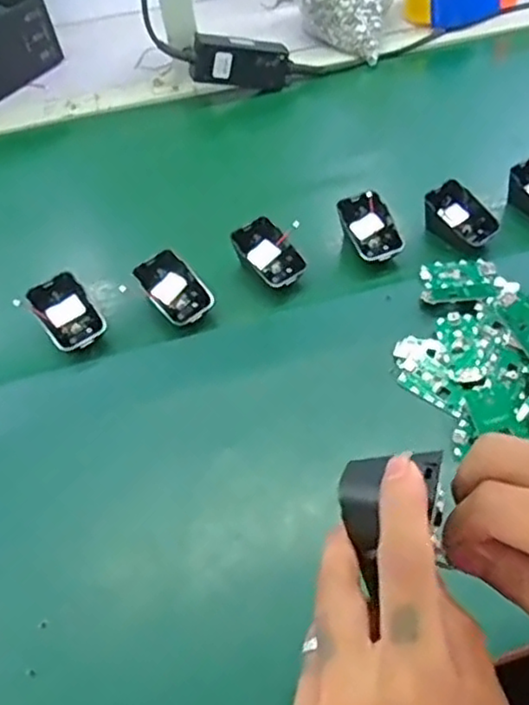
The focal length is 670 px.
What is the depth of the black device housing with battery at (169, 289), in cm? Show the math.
Edge pixels: (148, 259), (200, 320)
True span ~ 7.0 cm
Apparent span = sqrt((200 - 148)**2 + (320 - 259)**2) = 80 px
Depth = focal length * true span / apparent span = 670 * 7.0 / 80 = 58.6 cm
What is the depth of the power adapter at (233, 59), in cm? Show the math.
Edge pixels: (193, 57), (289, 70)
True span ~ 11.7 cm
Apparent span = sqrt((289 - 193)**2 + (70 - 57)**2) = 97 px
Depth = focal length * true span / apparent span = 670 * 11.7 / 97 = 80.8 cm
